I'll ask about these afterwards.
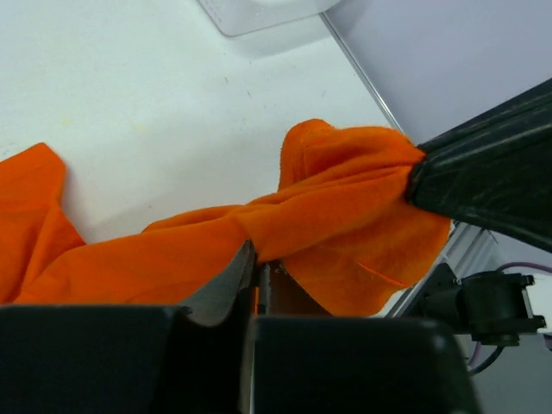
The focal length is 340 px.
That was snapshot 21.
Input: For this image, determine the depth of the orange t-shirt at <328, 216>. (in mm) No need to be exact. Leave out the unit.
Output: 103
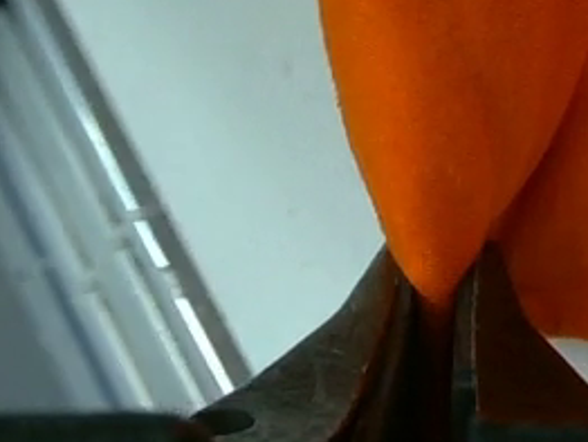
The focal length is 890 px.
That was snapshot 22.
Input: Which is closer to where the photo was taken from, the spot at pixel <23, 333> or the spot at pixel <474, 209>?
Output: spot at pixel <474, 209>
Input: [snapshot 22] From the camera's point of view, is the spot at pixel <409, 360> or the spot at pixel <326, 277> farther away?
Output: spot at pixel <326, 277>
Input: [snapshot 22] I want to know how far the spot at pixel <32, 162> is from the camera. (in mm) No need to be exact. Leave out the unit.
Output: 347
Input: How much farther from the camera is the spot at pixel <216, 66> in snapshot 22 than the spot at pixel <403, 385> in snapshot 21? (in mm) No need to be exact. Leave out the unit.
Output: 225
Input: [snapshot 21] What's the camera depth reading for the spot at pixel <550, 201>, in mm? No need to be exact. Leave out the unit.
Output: 83
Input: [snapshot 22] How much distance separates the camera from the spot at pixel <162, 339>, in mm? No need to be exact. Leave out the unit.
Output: 301
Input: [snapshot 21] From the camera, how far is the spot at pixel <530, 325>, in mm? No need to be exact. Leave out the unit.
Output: 372
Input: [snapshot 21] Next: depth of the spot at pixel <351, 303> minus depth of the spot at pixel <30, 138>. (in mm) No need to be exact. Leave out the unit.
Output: -190
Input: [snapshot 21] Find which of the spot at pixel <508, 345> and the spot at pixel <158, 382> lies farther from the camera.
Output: spot at pixel <508, 345>
